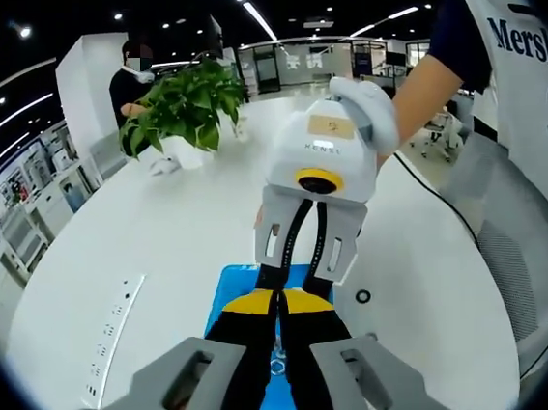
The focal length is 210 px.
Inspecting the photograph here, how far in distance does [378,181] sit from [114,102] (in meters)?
1.53

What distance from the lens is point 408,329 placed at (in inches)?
6.63

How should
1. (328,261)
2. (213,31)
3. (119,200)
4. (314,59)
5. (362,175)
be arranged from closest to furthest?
(362,175) < (328,261) < (119,200) < (213,31) < (314,59)

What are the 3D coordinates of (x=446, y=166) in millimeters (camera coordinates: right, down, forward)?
(2012, -439, 1739)

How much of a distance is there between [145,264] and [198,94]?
0.40 metres

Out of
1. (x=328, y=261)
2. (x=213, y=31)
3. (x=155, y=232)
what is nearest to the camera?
(x=328, y=261)

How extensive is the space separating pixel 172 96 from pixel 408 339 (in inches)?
26.34

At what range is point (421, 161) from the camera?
1892 mm

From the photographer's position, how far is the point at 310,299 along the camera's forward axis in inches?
3.98

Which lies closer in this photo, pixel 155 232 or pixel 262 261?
pixel 262 261

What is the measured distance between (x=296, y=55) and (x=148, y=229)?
6.55 metres

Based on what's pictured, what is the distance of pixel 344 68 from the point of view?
496.7 centimetres

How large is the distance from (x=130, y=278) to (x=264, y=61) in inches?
263.70

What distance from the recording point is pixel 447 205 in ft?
1.01

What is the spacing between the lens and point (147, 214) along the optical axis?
17.49 inches

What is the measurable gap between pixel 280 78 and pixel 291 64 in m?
0.59

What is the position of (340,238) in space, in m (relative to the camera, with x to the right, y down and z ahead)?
(0.052, 0.026, 0.152)

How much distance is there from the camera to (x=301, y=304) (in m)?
0.10

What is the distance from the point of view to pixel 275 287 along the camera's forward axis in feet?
0.51

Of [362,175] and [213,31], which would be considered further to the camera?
[213,31]

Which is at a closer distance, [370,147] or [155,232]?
[370,147]

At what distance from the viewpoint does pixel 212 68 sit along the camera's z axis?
494 millimetres

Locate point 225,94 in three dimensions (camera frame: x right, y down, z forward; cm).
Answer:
(-13.3, -30.2, 49.0)
